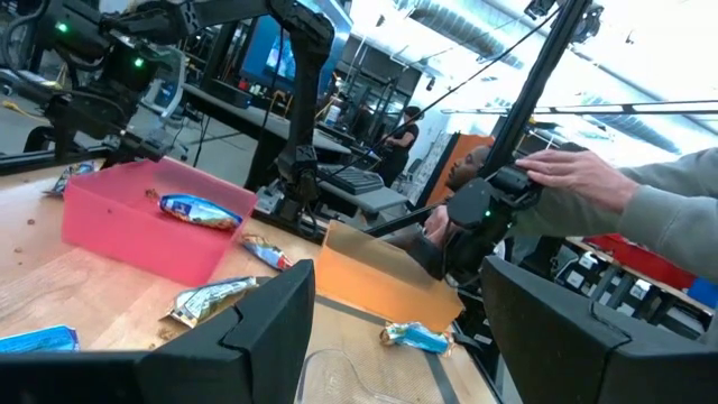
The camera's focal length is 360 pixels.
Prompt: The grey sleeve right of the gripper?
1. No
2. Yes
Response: 2

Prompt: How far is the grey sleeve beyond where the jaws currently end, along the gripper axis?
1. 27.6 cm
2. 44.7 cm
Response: 1

